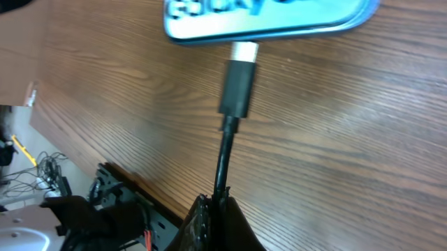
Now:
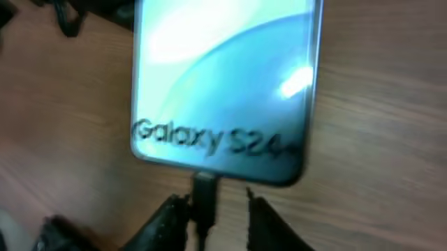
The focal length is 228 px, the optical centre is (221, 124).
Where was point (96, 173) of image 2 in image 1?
[140, 125]
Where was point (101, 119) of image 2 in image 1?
[142, 74]
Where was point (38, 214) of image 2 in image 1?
[94, 161]
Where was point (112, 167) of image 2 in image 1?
[154, 119]
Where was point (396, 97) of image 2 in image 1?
out of view
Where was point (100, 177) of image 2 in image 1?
[143, 128]
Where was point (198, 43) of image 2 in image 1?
out of view
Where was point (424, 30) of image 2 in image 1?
out of view
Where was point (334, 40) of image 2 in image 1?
out of view
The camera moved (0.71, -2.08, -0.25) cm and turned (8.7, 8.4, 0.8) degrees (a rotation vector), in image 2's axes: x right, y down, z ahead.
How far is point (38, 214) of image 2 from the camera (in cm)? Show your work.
Same point in image 1: (94, 161)
Lens distortion: small
Without the rotation = (94, 161) rotated by (-8.7, -8.4, -0.8) degrees = (40, 206)
Parallax in y = 206 − 214 = -8 px, too small to triangulate
Depth ≈ 45.0 cm
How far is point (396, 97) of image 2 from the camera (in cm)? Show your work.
Same point in image 1: out of view, so can't triangulate
Depth ≈ 25.1 cm
